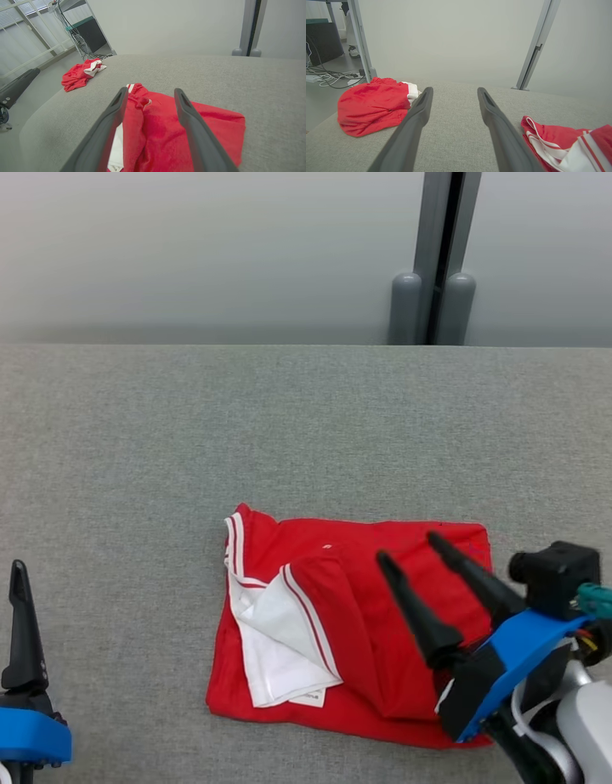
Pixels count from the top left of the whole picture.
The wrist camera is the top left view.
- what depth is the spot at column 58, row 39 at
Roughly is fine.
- 265 cm.
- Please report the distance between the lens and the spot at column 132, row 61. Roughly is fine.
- 46 cm.
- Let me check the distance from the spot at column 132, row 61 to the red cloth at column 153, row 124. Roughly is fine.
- 34 cm.
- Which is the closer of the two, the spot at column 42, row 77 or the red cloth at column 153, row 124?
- The red cloth at column 153, row 124.
